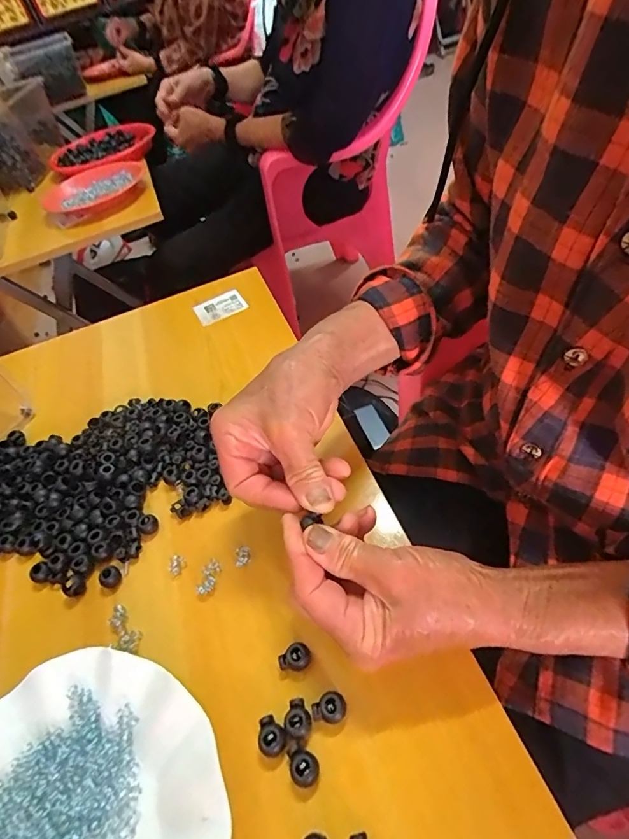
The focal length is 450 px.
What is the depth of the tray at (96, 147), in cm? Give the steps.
Edges: (49, 161), (154, 136)
Physical size ≈ 25.3 cm
Apparent size = √((154 − 49)² + (161 − 136)²) = 108 px
Depth = focal length × physical size ÷ apparent size = 450 × 25.3 ÷ 108 = 105.4 cm
